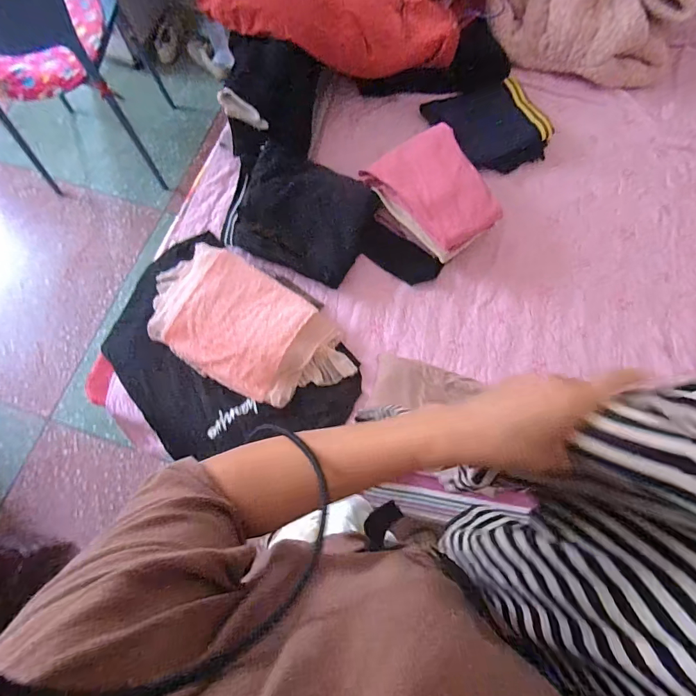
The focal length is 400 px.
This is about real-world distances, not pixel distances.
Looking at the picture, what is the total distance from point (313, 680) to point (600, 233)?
1.149 metres

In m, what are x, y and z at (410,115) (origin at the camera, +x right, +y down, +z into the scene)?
(0.179, -0.667, 1.153)

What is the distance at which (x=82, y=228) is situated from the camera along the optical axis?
150.7cm

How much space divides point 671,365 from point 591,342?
17.5cm

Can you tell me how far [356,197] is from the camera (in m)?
0.969

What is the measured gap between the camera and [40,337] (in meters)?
1.368

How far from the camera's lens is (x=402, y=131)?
3.829ft

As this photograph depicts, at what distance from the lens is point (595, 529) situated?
15.57 inches

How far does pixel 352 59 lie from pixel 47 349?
4.320 ft

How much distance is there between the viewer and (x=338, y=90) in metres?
1.075

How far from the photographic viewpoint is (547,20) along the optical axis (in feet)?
3.642

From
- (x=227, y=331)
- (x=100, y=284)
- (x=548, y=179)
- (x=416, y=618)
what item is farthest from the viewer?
(x=100, y=284)

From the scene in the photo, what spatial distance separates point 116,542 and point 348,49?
3.877 feet

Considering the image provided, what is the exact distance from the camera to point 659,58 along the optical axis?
116.5cm

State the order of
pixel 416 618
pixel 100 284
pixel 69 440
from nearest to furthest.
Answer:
pixel 416 618 → pixel 69 440 → pixel 100 284

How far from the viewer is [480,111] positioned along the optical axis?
1.117 m

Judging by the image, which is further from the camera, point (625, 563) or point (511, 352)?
point (511, 352)

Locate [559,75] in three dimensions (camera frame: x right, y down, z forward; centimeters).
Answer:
(60.2, -77.6, 114.6)

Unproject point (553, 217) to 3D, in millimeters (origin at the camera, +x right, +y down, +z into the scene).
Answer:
(530, -336, 1036)

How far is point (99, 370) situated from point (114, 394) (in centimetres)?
6.1

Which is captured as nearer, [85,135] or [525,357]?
[525,357]

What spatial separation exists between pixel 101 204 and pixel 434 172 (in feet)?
4.253

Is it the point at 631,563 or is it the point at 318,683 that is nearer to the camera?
the point at 318,683
